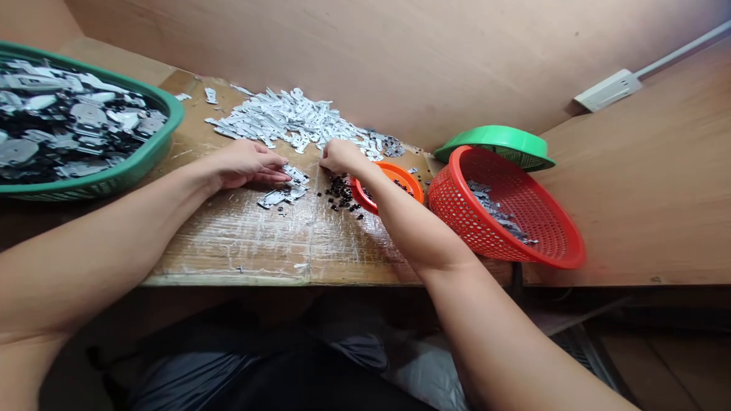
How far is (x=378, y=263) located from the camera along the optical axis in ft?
1.217

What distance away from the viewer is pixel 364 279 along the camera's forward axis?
33.7cm

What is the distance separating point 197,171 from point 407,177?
1.477 feet

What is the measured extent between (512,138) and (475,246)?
1.202ft

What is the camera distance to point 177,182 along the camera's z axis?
0.208m

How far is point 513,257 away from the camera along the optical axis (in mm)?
434

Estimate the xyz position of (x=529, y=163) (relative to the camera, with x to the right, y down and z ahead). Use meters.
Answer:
(0.453, -0.152, 0.622)

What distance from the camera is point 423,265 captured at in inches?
11.83

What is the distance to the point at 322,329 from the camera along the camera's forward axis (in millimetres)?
417

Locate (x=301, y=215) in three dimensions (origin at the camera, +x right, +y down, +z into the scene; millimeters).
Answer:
(-117, 25, 354)

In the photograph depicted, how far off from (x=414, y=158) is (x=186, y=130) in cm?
58.8

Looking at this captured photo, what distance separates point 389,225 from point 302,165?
255 mm

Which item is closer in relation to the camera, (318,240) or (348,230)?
(318,240)

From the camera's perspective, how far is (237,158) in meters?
0.249

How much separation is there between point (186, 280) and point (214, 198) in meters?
0.161

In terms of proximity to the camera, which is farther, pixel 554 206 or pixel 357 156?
pixel 554 206

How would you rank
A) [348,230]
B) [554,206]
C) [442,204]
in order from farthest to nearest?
[554,206] > [442,204] > [348,230]

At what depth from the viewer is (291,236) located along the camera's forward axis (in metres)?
0.322

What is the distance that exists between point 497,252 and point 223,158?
54.0 centimetres

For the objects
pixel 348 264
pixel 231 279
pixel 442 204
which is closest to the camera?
pixel 231 279

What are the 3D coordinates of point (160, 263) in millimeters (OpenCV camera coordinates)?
(-260, 97, 219)

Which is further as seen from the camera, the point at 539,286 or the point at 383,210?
the point at 539,286

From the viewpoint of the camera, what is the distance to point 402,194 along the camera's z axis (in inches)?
13.14
